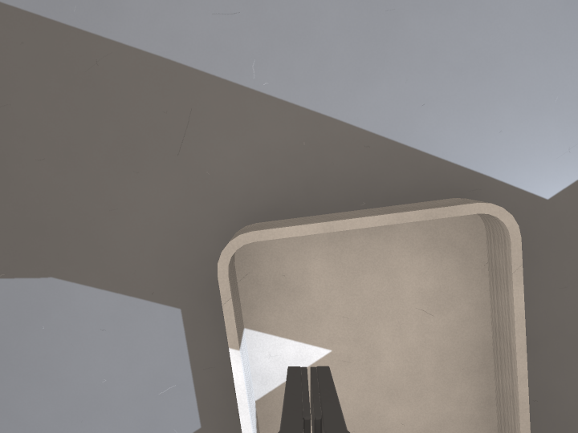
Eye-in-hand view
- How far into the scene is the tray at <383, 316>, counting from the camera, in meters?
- 0.190 m.
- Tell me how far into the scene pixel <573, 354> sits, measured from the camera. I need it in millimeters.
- Roughly 197 mm from the viewpoint.
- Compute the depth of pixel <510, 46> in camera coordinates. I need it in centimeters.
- The camera is 17.6 cm from pixel <510, 46>.
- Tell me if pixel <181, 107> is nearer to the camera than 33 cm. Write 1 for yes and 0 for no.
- 1
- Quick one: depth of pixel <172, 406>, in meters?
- Looks like 0.199 m.
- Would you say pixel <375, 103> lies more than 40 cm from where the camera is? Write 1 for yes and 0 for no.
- 0
